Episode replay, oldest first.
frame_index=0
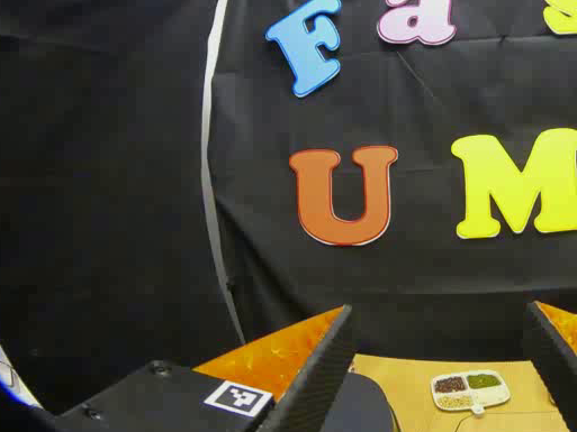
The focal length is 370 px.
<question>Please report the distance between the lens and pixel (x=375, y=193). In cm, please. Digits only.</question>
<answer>91.3</answer>
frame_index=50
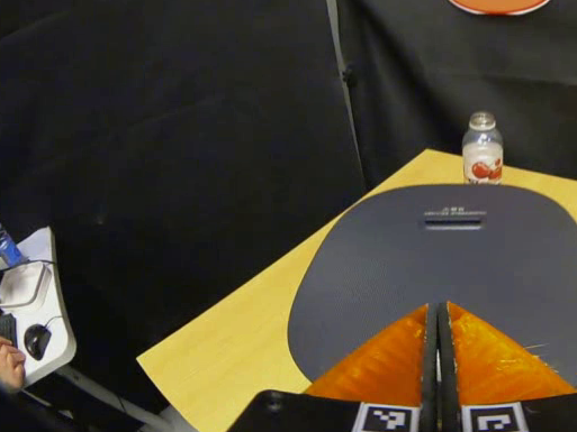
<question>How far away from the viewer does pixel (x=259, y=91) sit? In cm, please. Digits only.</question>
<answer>83.6</answer>
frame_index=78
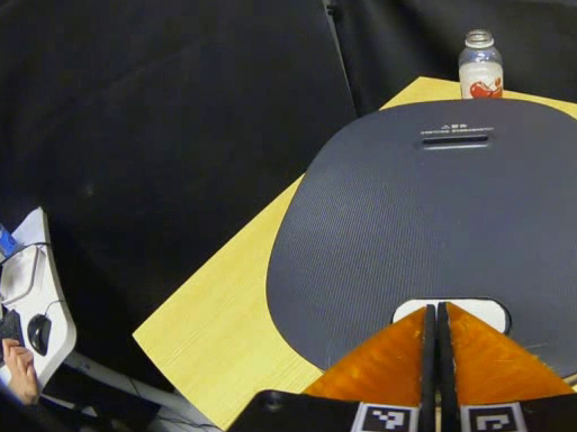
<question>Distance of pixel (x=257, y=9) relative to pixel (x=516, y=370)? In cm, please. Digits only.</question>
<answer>86.9</answer>
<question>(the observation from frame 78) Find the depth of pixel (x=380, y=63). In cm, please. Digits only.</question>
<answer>81.9</answer>
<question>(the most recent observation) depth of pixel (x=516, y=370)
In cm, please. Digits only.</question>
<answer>8.5</answer>
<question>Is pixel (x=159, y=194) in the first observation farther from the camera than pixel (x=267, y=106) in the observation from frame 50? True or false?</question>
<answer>true</answer>
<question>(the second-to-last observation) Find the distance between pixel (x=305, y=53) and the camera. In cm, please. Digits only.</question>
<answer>83.2</answer>
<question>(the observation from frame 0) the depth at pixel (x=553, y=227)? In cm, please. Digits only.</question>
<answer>65.2</answer>
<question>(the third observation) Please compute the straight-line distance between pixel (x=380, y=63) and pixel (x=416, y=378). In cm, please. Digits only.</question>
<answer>89.8</answer>
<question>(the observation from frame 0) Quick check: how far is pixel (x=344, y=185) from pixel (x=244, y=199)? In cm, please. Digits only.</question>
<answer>35.1</answer>
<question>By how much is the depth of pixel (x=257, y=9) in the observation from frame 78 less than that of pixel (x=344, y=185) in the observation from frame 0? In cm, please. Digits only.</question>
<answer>25.0</answer>
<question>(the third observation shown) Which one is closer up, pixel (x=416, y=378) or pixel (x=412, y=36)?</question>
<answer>pixel (x=416, y=378)</answer>
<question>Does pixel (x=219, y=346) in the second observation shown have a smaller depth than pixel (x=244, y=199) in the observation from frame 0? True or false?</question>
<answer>true</answer>
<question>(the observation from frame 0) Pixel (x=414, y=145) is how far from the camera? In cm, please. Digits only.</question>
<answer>85.6</answer>
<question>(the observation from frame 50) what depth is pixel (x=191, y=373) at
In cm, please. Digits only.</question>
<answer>41.4</answer>
